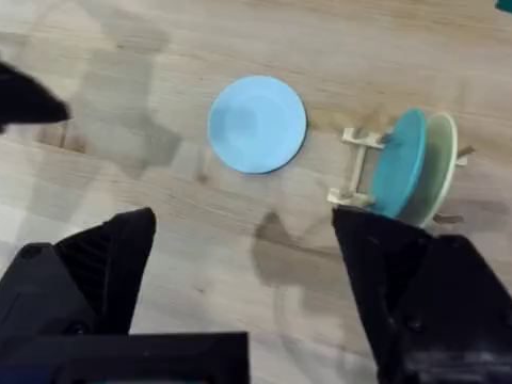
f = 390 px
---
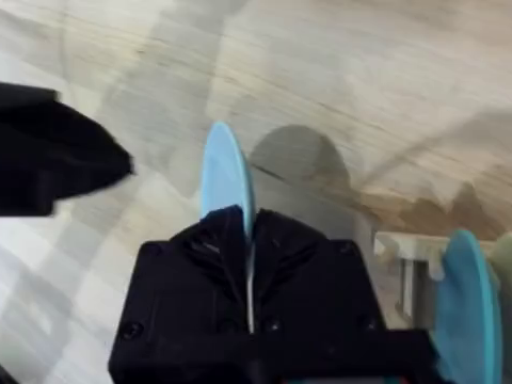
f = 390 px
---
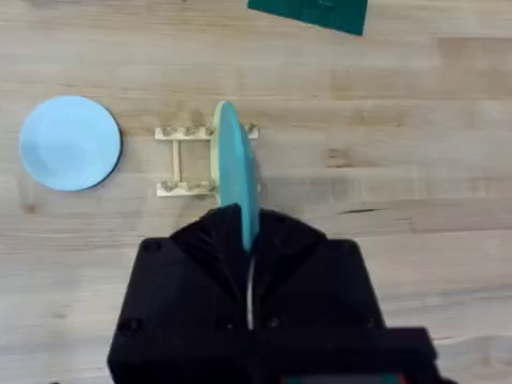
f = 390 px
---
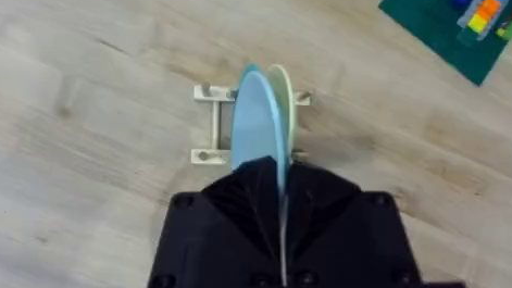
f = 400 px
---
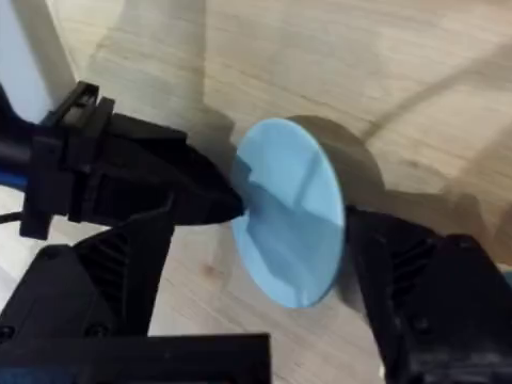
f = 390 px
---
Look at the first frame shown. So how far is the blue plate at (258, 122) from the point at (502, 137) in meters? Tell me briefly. Estimated: 0.256 m.
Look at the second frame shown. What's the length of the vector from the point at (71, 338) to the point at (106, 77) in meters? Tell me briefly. Around 0.294 m, point to point.
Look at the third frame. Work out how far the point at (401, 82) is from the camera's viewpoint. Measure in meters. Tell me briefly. Roughly 0.540 m from the viewpoint.
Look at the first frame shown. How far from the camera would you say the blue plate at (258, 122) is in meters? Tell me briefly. The blue plate at (258, 122) sits about 0.452 m away.
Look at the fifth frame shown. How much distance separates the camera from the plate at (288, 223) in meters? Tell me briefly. That's 0.237 m.
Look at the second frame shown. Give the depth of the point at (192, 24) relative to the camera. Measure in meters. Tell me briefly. The depth is 0.343 m.
